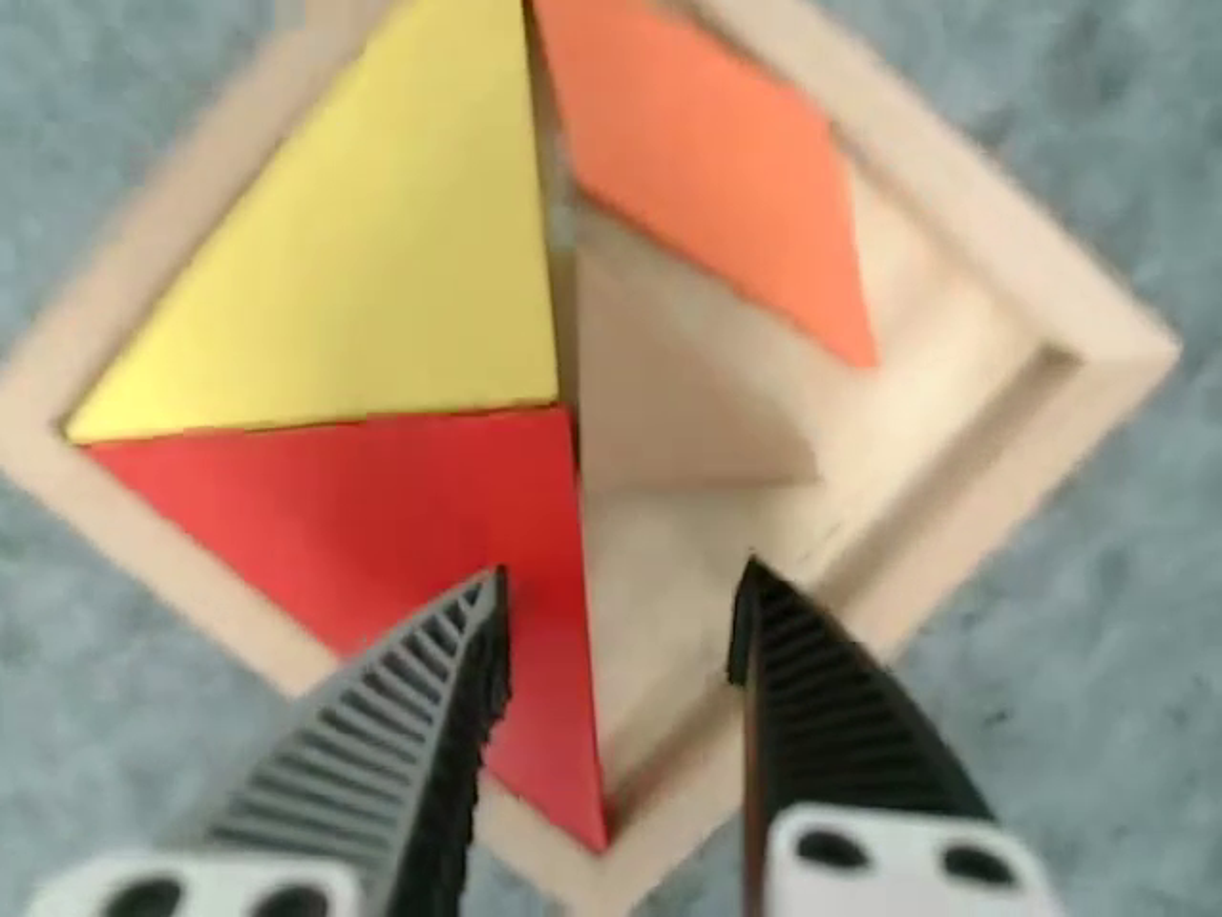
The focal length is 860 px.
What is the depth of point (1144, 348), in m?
0.118
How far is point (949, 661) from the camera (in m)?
0.136
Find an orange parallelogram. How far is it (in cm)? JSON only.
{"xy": [716, 161], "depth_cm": 11.6}
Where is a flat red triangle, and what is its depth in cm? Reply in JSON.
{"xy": [384, 505], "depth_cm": 12.4}
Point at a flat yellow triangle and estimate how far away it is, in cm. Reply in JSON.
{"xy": [365, 268], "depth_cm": 11.8}
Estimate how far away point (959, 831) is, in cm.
7.5
